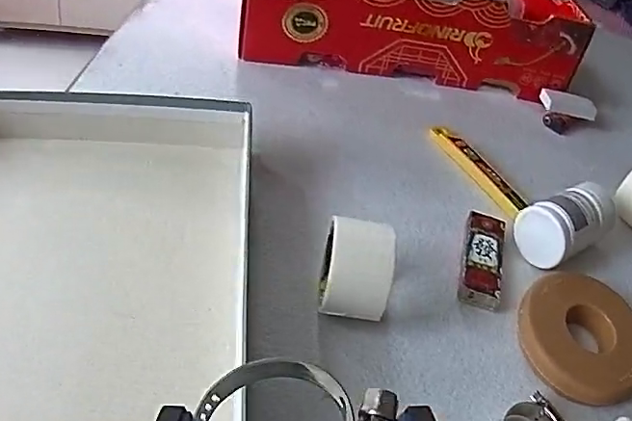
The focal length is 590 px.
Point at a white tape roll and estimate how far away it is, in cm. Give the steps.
Pixel: (358, 249)
Endpoints: (350, 316), (366, 220)
Apparent size = √((366 - 350)² + (316 - 220)²) = 97 px
Physical size ≈ 4.6 cm
Distance from the camera = focal length · physical size / apparent size = 590 · 4.6 / 97 = 28.0 cm
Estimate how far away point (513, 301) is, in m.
0.327
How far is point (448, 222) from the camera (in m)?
0.361
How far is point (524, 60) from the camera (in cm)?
45.0
